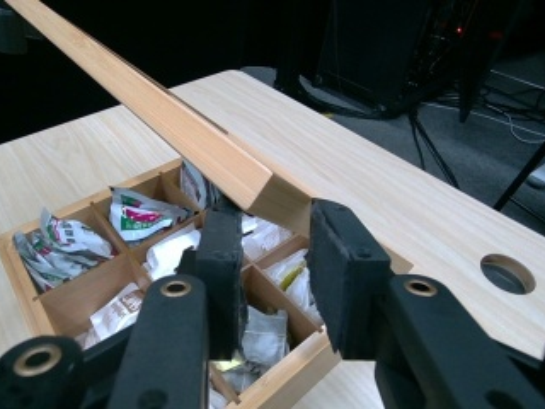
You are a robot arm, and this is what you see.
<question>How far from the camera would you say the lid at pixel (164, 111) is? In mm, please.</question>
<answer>around 123 mm</answer>
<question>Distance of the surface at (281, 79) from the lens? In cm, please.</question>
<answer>around 173.5 cm</answer>
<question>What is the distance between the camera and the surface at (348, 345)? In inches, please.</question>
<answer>around 3.1 in</answer>
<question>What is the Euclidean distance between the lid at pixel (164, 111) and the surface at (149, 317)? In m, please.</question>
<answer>around 0.083 m</answer>
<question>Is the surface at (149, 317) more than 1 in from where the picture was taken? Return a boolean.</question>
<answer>true</answer>
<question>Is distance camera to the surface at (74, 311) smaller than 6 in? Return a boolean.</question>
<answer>false</answer>
